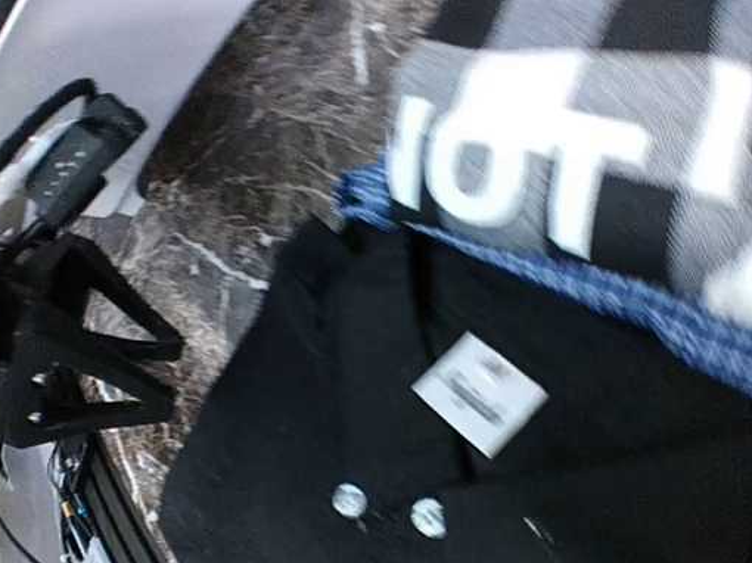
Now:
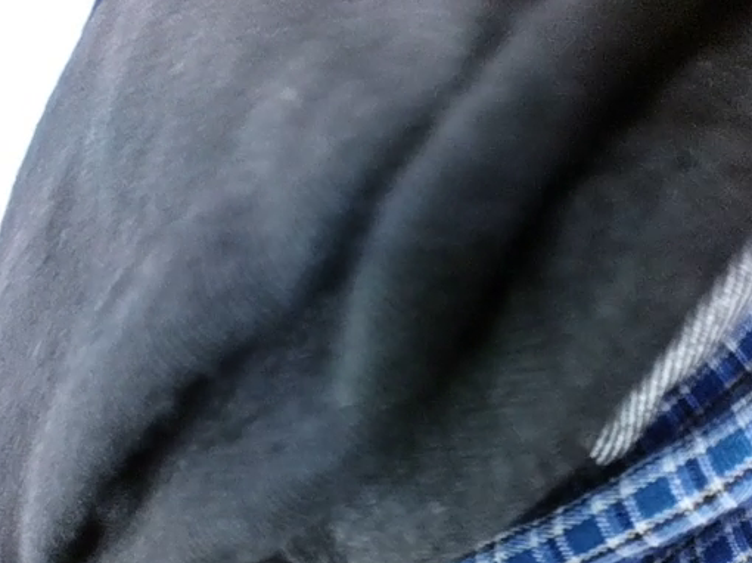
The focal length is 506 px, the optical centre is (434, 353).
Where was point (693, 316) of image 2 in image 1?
out of view
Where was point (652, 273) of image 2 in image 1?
out of view
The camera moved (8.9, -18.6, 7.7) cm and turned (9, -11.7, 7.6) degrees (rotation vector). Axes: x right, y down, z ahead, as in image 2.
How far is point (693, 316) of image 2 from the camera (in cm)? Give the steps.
Same point in image 1: out of view, so can't triangulate
Depth by eye ≈ 6.3 cm
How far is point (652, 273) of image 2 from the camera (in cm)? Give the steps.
Same point in image 1: out of view, so can't triangulate
Depth by eye ≈ 6.5 cm
